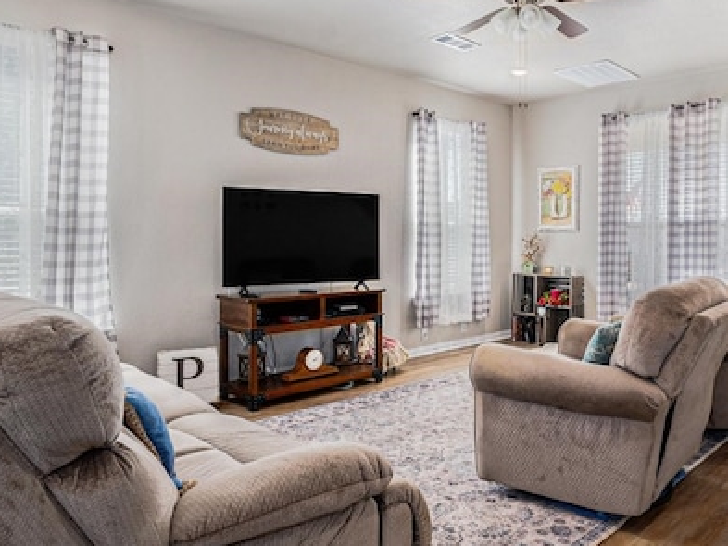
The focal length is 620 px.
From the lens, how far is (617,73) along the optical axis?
536 cm

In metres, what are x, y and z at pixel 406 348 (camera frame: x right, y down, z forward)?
(0.42, 0.71, 5.89)

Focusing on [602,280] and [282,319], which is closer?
[282,319]

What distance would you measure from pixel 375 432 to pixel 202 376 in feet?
4.39

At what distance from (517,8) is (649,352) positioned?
6.30 feet

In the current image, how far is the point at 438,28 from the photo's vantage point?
438 centimetres

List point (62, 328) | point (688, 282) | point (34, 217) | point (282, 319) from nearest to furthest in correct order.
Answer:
point (62, 328) → point (688, 282) → point (34, 217) → point (282, 319)

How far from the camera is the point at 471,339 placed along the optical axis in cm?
651

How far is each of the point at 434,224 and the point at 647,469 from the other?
3.78 metres

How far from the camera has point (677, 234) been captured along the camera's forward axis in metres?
5.41

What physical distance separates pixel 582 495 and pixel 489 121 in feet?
15.9

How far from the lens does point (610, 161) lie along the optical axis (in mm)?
5874

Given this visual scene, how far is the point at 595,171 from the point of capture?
6.15 m

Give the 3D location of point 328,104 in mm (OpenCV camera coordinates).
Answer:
(-283, -1433, 5231)

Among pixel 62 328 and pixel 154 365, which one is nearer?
pixel 62 328

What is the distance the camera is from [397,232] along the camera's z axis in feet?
18.8

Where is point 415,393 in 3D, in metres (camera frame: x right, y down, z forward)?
(0.40, 0.88, 4.63)

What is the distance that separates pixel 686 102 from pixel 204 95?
13.8 feet

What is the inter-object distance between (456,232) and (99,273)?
3374mm

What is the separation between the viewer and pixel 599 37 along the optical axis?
4.42 metres

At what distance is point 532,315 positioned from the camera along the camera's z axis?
6452mm

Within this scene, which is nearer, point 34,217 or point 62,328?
point 62,328

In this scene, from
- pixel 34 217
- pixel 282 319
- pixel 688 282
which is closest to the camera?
pixel 688 282
